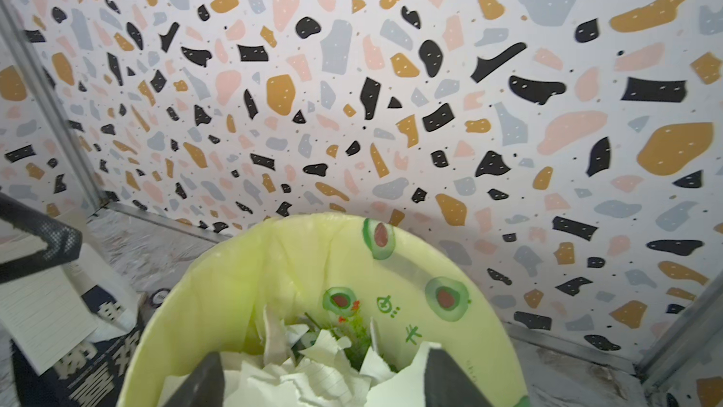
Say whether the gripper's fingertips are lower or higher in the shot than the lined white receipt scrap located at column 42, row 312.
lower
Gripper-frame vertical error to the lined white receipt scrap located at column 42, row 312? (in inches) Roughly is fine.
8 inches down
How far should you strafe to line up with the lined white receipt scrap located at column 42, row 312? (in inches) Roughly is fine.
13 inches to the left
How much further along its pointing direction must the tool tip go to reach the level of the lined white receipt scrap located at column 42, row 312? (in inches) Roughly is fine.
~8 inches
